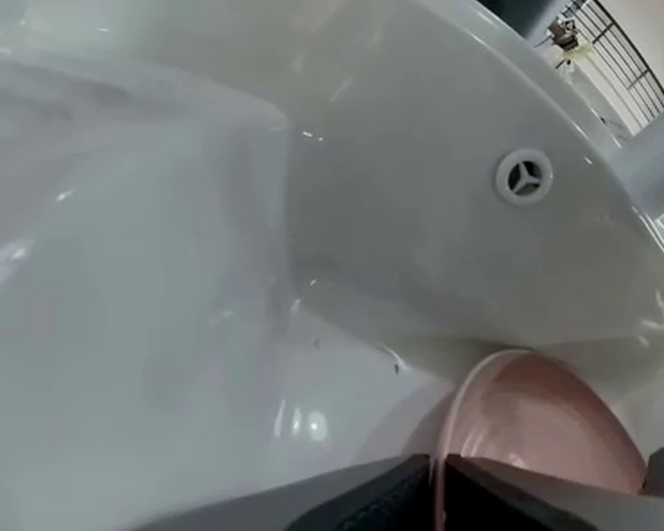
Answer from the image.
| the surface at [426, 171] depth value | 0.112 metres |
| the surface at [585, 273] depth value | 0.112 metres |
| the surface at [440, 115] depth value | 0.100 metres |
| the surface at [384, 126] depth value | 0.106 metres |
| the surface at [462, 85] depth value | 0.092 metres |
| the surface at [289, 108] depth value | 0.105 metres |
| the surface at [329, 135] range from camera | 0.110 metres |
